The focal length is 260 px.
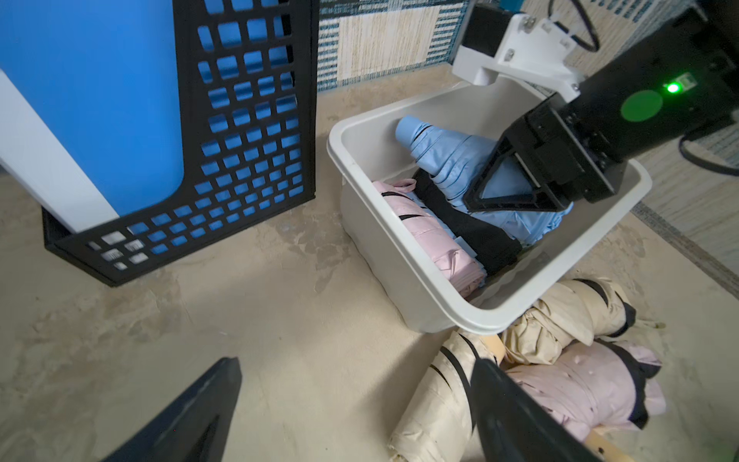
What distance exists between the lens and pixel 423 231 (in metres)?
0.27

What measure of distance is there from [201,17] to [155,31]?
0.098ft

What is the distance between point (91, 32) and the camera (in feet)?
0.52

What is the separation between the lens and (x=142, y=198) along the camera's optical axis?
0.23 metres

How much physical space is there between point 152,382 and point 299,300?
15.1 centimetres

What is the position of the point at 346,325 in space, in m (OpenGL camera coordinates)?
(-0.012, -0.109, -0.297)

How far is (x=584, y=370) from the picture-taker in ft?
0.82

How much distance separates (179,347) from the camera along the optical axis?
26.5cm

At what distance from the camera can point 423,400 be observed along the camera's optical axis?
0.23 m

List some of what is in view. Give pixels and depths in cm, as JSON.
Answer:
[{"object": "light blue folded umbrella", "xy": [443, 156], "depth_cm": 25.9}, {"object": "beige striped umbrella", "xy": [435, 399], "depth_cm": 22.3}]

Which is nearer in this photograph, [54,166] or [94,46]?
[94,46]

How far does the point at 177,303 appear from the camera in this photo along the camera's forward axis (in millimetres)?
287

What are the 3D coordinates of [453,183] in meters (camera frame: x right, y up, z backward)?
(0.097, 0.039, -0.260)

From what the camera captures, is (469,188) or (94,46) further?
(469,188)

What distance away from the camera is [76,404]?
0.767 ft

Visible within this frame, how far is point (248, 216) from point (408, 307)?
0.22 metres

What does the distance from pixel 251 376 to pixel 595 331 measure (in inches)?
14.73

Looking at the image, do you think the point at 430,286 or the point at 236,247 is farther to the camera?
the point at 236,247
